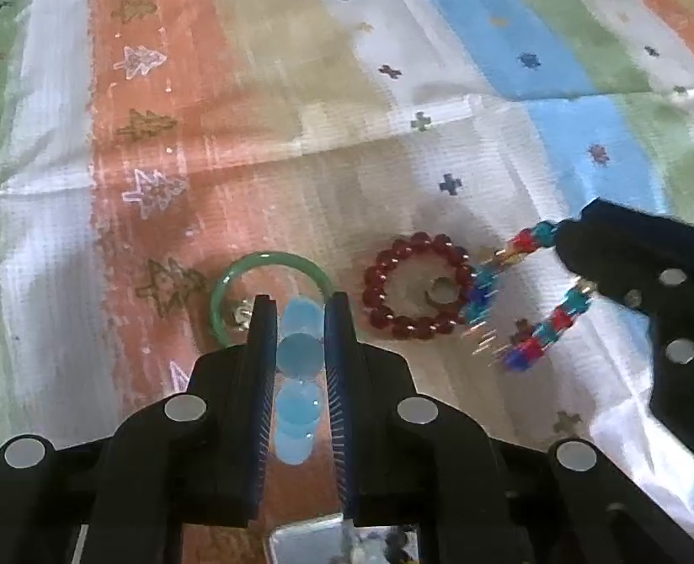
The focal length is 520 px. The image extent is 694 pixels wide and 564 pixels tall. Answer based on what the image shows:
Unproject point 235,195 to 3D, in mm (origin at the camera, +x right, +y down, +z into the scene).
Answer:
(-70, -54, 317)

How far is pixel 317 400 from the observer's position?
0.441 feet

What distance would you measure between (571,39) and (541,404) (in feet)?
1.208

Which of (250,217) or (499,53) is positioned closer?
(250,217)

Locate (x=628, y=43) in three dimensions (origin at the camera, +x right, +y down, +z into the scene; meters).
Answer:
(0.316, -0.242, 0.462)

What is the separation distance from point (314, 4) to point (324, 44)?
57 mm

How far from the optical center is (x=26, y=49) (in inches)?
13.58

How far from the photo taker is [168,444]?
7.2 cm

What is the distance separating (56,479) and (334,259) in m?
0.252

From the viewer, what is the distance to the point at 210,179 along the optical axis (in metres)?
0.319

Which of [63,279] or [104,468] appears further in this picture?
[63,279]

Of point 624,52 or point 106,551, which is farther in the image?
point 624,52

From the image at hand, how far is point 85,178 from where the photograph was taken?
302 millimetres

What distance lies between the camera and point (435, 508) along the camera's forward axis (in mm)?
65

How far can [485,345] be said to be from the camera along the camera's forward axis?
296mm

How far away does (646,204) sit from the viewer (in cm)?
36.2

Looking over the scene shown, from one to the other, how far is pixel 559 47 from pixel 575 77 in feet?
0.146

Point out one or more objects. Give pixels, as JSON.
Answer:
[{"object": "green bangle", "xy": [269, 271]}, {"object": "light blue bead bracelet", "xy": [296, 389]}, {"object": "dark red bead bracelet", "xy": [417, 288]}]
